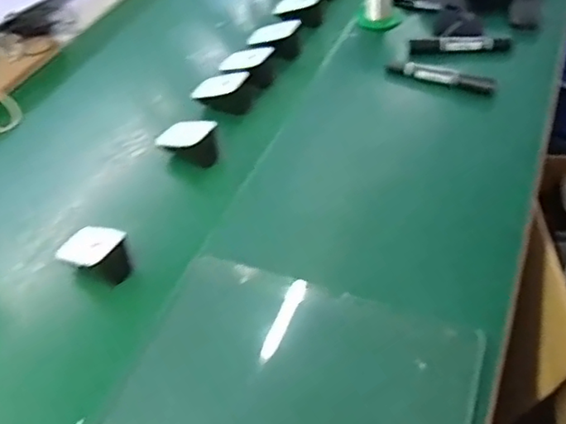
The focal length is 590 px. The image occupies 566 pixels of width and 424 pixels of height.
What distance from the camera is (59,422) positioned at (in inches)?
25.48

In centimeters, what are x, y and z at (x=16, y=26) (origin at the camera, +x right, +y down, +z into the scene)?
(-37.1, -26.2, 85.4)

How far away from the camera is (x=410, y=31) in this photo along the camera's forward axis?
846mm

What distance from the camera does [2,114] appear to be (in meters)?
0.788

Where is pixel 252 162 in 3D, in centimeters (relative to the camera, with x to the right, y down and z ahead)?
(-3.5, -6.0, 72.6)

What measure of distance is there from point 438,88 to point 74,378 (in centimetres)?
56.0

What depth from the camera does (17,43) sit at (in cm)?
85.3

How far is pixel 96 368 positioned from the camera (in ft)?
2.241

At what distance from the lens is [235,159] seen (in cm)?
72.1

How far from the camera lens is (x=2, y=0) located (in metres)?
0.932

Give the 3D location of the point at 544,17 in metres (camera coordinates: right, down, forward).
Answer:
(0.365, -0.270, 0.802)

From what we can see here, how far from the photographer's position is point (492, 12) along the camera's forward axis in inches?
33.61

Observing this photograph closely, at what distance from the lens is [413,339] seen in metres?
0.512
